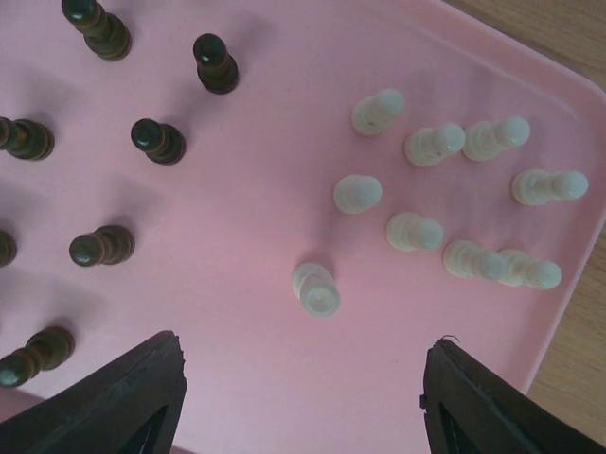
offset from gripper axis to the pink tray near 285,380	9 millimetres to the left, 55 millimetres down
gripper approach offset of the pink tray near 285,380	41 millimetres
